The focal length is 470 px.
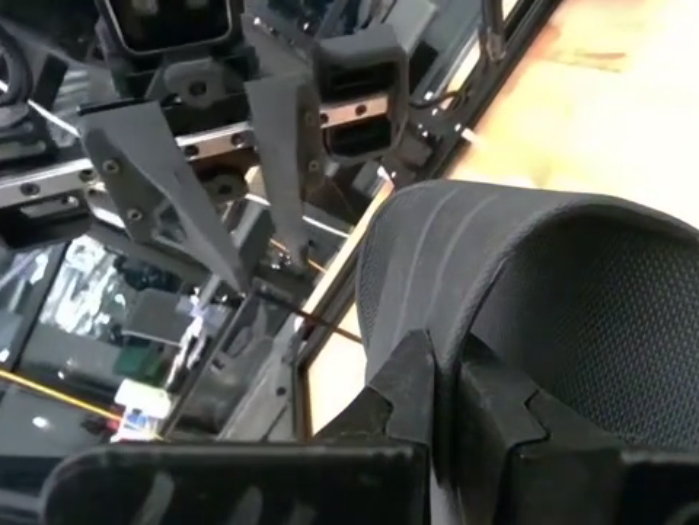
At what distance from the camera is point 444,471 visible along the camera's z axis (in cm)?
8.5

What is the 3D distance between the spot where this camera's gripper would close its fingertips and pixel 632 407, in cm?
5.4

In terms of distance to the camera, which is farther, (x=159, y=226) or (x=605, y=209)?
(x=159, y=226)

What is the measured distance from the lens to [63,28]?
0.222 m

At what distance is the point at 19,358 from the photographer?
3454 mm

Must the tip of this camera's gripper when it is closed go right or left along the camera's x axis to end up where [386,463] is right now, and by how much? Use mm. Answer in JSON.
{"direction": "left", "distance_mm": 18}

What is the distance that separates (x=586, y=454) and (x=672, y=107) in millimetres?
388

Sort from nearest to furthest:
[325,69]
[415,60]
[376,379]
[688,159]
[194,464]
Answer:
[194,464] → [376,379] → [325,69] → [688,159] → [415,60]

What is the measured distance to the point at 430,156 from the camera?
64.1 centimetres

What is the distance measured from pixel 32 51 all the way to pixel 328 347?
0.558m

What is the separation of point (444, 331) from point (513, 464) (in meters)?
0.038

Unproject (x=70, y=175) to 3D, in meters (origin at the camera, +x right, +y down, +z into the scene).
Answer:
(-0.106, -0.033, 0.191)

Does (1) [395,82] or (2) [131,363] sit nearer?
(1) [395,82]

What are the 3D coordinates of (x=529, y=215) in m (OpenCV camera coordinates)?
(0.035, -0.009, 0.088)

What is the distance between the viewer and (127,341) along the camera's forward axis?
354.3 cm

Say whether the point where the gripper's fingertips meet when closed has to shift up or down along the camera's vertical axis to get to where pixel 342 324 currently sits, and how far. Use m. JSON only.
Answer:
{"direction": "down", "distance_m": 0.073}

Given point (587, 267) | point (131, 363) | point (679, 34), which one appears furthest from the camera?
point (131, 363)

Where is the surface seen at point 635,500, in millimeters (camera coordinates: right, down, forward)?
(21, 18, 33)

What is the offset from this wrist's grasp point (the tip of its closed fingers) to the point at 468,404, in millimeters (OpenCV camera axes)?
(-1, 3, -33)

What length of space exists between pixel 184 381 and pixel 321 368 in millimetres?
1967

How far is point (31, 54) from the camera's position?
0.221m

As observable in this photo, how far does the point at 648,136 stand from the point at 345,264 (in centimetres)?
49.5

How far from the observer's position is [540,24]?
56.7 cm

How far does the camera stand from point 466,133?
60.3 cm

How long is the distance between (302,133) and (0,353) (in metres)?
4.070

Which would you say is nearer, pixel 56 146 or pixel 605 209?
pixel 605 209

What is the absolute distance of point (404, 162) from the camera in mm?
660
